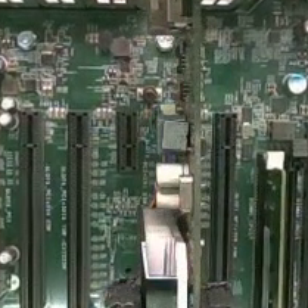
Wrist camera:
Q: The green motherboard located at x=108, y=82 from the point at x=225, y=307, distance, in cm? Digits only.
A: 13.2
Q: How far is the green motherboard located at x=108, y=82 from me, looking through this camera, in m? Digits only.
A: 0.246
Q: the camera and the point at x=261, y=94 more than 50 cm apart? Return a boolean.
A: false
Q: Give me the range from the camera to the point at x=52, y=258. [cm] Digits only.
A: 25.0
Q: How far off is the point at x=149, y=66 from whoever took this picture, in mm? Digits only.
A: 246
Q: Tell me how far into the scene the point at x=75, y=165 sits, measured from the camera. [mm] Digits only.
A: 243
